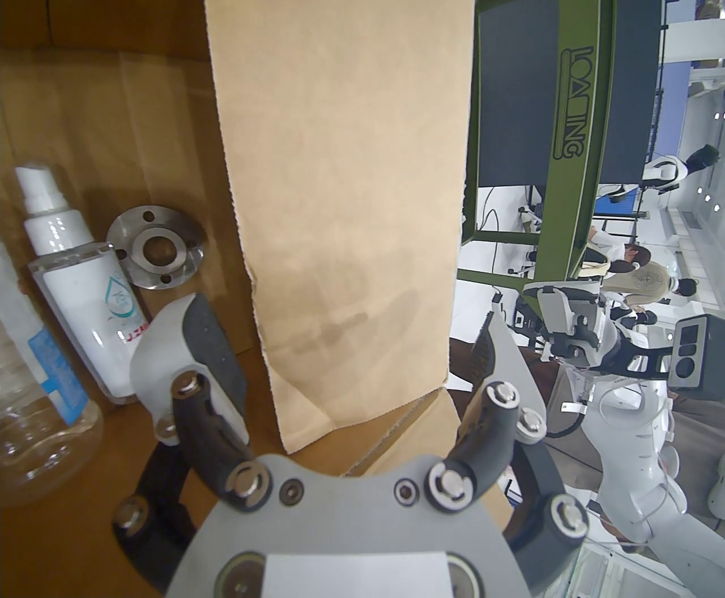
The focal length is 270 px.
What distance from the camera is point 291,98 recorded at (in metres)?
0.10

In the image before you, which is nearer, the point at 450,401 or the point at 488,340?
the point at 488,340

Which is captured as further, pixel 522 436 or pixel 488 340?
pixel 488 340

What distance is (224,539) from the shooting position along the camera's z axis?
0.162 ft

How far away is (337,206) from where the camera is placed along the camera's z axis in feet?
0.38

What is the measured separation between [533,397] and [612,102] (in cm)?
124.7

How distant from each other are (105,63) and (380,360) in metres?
0.23

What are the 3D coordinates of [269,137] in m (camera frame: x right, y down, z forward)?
(-0.030, -0.060, 0.097)

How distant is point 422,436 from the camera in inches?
6.65

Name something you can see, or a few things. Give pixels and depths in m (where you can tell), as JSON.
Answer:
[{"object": "round metal flange", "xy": [157, 249], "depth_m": 0.174}, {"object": "white spray bottle", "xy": [85, 294], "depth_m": 0.127}, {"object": "clear plastic bottle", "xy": [40, 408]}]

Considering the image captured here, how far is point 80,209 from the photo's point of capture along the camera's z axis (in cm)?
14.9

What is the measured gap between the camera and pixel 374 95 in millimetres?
108

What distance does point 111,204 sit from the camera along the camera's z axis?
15.9 cm

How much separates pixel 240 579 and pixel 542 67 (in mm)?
1093

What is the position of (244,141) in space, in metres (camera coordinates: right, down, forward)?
(-0.038, -0.057, 0.094)

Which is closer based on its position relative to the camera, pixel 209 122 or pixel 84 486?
pixel 84 486

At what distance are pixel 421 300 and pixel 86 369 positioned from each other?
0.657ft

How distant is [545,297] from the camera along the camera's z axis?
240 mm
